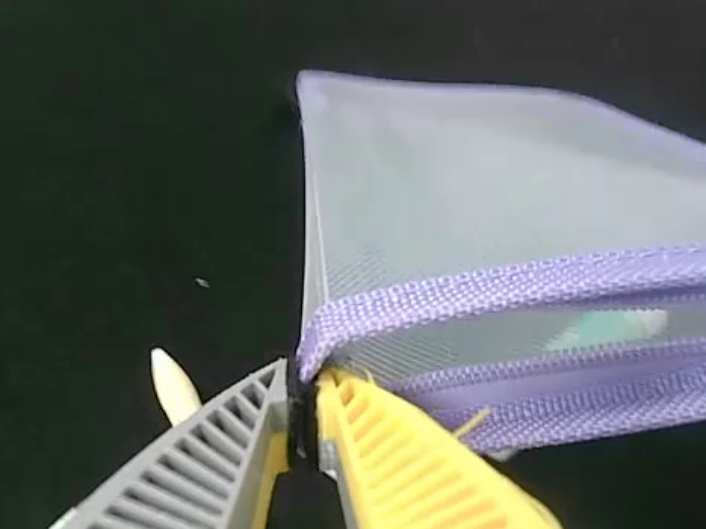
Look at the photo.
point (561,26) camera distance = 385 millimeters.
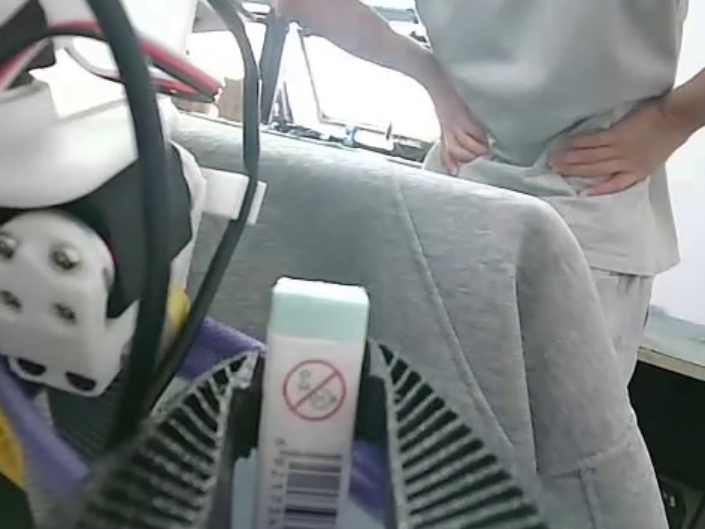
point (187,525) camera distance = 90 millimeters.
